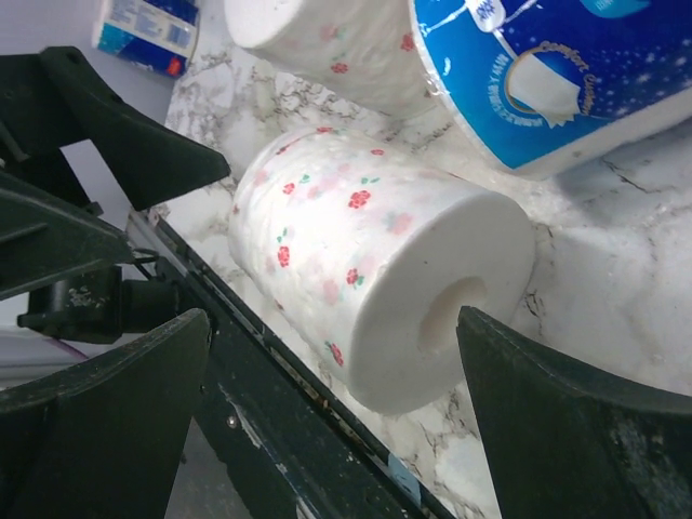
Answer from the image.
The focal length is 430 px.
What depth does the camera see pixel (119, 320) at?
The camera is 0.447 m from pixel (119, 320).
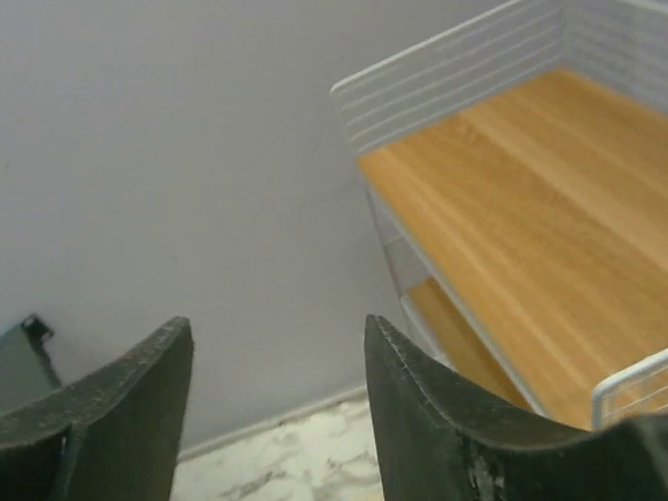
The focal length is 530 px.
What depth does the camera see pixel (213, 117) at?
The camera is 0.531 m from pixel (213, 117).
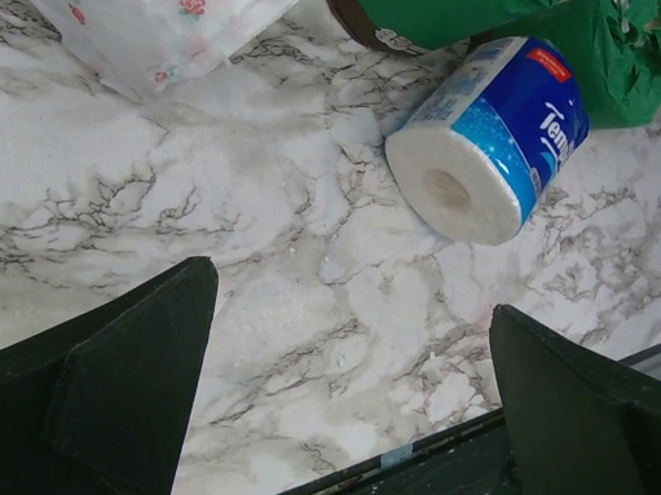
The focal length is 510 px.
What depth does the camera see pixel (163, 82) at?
The camera is 0.216 m from pixel (163, 82).
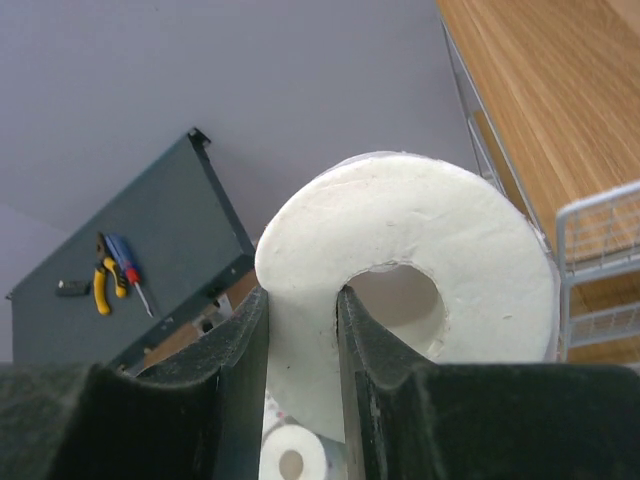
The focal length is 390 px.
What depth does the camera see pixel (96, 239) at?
The camera is 0.659 m from pixel (96, 239).
